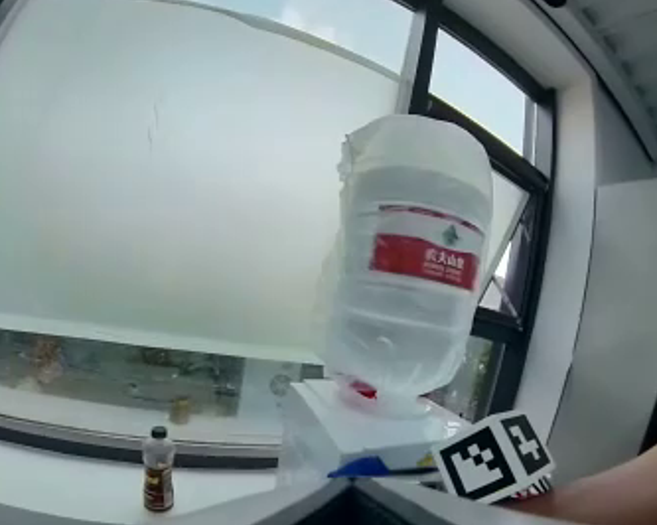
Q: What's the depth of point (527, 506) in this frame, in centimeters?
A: 16.2 cm
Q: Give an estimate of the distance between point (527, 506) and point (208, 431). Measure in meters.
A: 1.110 m
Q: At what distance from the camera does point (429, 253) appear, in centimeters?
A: 41.1 cm
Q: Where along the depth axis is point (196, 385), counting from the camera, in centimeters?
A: 97.4 cm
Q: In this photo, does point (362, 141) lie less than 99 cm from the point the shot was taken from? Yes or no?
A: yes
